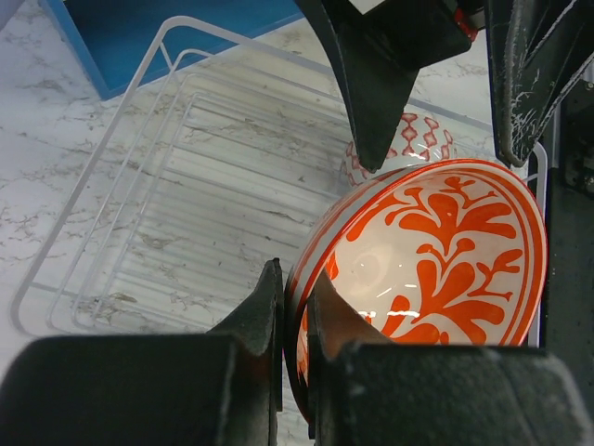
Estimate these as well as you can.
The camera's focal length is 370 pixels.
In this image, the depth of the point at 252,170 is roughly 0.435 meters.
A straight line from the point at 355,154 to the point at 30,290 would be 0.349 meters long.
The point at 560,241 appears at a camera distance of 0.476 meters.
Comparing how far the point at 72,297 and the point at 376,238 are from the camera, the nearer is the point at 376,238.
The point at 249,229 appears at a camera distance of 0.412 meters.
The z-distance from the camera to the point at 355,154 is 0.366 meters.
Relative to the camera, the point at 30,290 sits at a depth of 0.354 meters.
